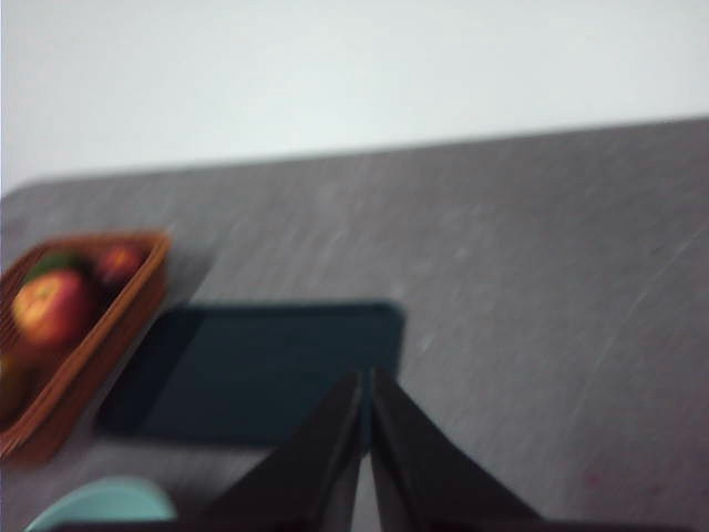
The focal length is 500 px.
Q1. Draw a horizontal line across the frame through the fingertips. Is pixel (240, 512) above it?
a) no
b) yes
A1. a

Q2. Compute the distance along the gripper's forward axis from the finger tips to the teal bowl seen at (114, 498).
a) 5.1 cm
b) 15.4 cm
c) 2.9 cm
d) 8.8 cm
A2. b

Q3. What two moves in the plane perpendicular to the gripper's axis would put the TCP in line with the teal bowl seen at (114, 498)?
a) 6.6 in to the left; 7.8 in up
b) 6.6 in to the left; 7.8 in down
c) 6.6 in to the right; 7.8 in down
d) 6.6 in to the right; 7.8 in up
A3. b

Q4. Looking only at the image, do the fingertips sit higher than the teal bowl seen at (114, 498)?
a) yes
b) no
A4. a

